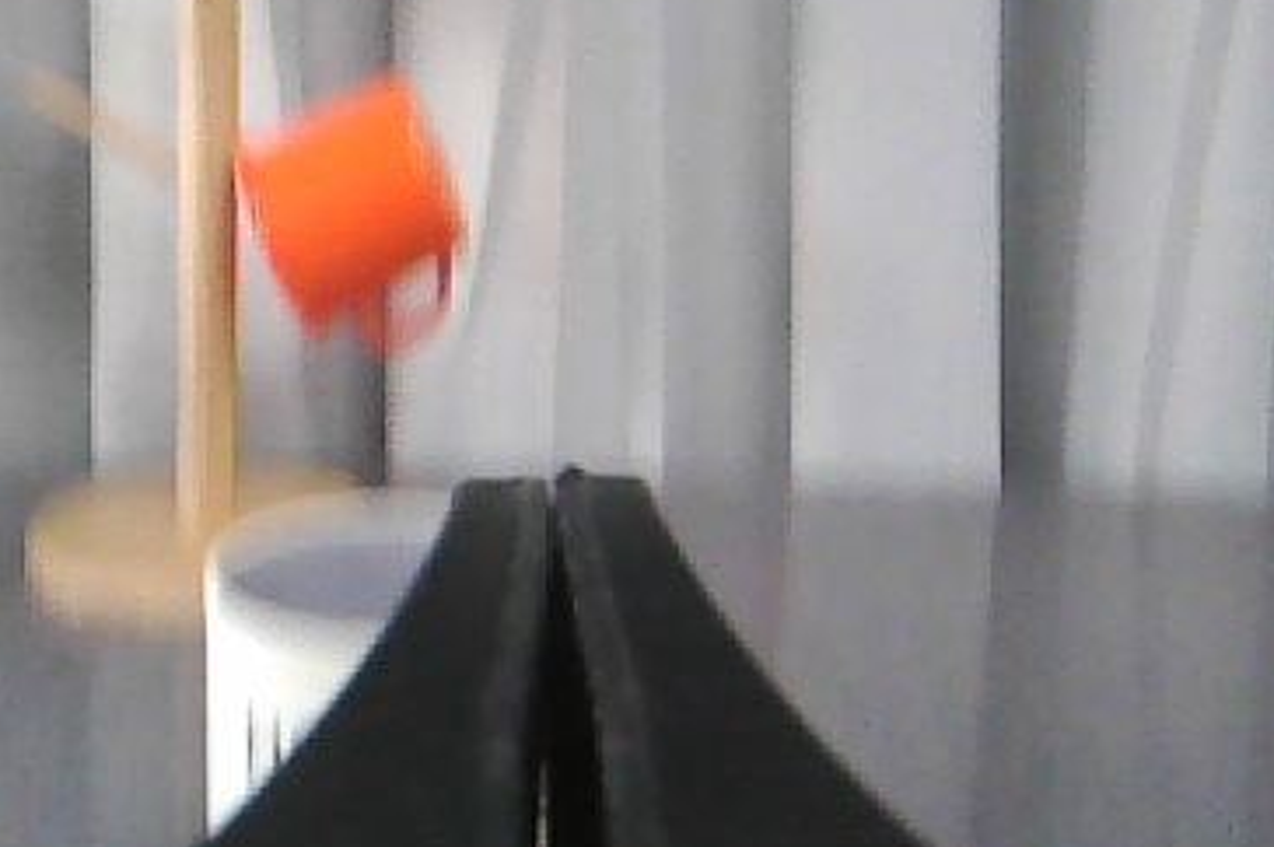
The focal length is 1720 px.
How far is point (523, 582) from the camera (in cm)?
9.6
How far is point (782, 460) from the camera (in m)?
0.80
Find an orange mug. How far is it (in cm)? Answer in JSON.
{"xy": [351, 201], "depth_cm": 62.2}
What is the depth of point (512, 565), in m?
0.10
